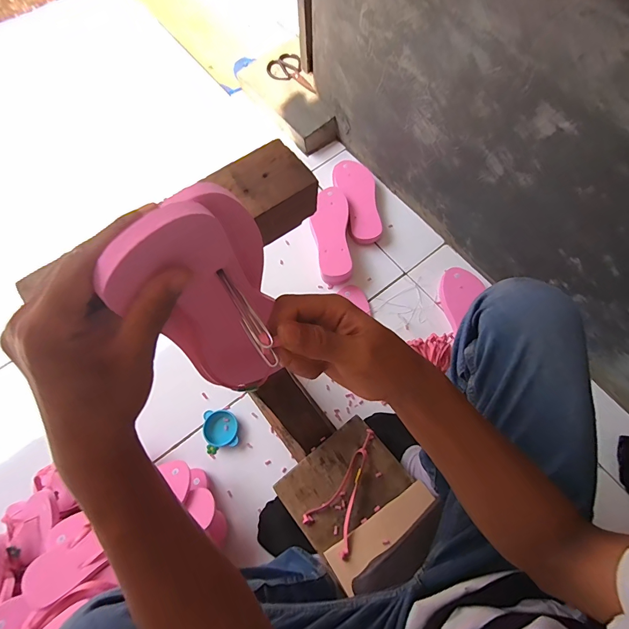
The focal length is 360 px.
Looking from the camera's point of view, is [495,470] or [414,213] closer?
[495,470]

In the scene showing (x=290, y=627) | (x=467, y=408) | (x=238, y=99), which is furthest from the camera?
(x=238, y=99)

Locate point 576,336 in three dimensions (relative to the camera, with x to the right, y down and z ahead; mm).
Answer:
(269, 22, 367)

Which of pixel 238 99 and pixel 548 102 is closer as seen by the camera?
pixel 548 102

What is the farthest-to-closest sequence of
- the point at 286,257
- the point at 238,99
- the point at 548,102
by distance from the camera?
1. the point at 238,99
2. the point at 286,257
3. the point at 548,102

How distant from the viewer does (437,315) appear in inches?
31.75

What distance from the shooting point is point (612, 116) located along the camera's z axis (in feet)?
1.52

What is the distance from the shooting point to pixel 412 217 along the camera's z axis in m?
0.91

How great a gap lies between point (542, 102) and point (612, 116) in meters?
0.10

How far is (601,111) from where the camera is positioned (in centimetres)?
47.1

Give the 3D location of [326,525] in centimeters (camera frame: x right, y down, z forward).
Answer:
(1.9, 34.7, 59.0)

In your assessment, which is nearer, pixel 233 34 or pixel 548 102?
pixel 548 102

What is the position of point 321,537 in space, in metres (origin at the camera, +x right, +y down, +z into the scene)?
(0.011, 0.363, 0.583)

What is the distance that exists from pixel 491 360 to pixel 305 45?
970 millimetres

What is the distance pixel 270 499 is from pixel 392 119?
839mm

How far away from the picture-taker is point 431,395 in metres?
0.28

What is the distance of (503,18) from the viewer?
50.6 centimetres

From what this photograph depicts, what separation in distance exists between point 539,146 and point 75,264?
660mm

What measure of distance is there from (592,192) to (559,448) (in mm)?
401

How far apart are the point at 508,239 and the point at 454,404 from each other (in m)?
0.56

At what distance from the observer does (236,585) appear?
0.910 ft

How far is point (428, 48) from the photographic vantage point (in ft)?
2.06

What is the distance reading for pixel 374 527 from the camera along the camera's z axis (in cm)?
57.8
